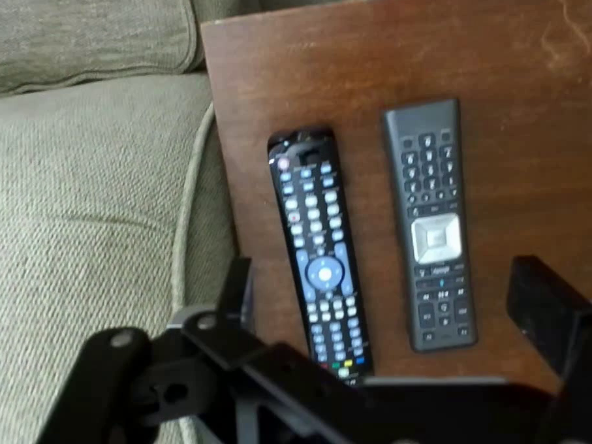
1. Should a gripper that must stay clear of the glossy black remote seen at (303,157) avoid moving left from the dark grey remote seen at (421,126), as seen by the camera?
yes
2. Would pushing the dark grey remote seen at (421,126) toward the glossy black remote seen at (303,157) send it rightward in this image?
no
